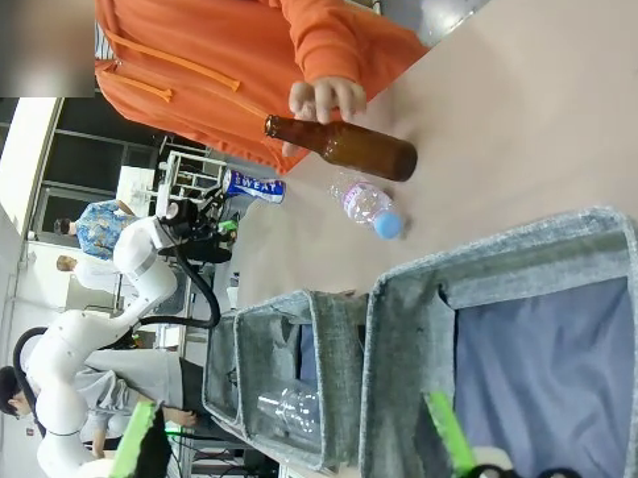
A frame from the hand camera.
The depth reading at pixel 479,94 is fifty centimetres.
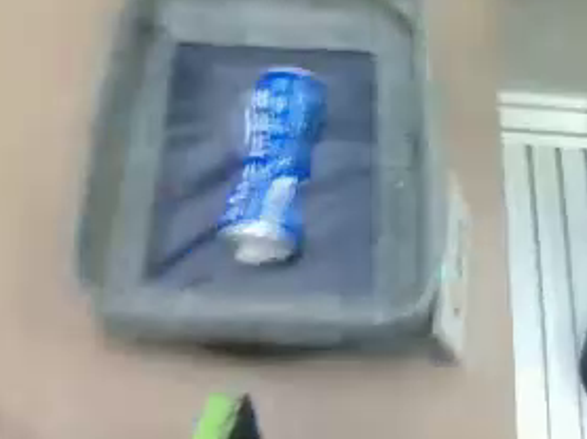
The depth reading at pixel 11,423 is forty-nine centimetres.
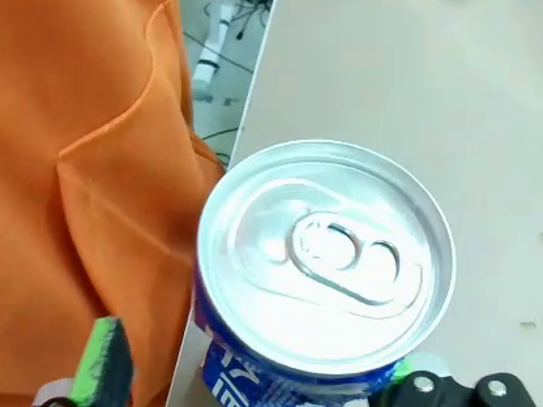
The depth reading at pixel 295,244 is ten centimetres.
